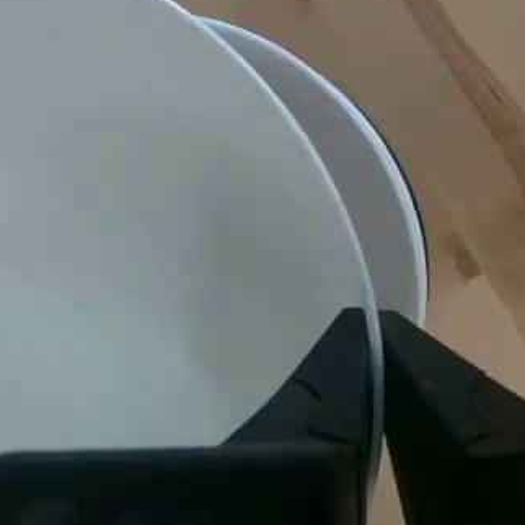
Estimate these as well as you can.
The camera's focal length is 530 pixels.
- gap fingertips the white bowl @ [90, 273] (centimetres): 8
